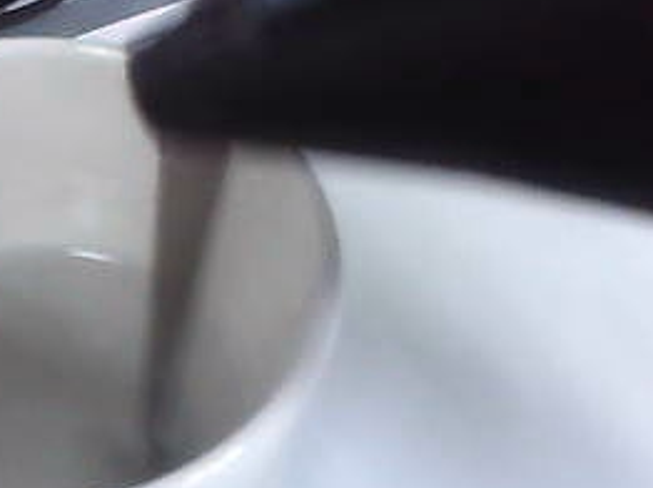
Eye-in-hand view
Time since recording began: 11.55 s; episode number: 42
Q: Pick the farther one: the spot at pixel (x=180, y=297) or pixel (x=626, y=225).
A: Pixel (x=626, y=225) is further away.
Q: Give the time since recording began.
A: 11.55 s
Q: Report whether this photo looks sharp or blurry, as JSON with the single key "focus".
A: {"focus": "blurry"}
Q: Need the camera-distance difference: pixel (x=115, y=459) minus pixel (x=210, y=6). Answer in cm.
A: 11.8 cm more distance.
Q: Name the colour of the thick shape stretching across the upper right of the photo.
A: Black
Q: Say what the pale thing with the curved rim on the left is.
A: It is a round, open container that looks like a cup.
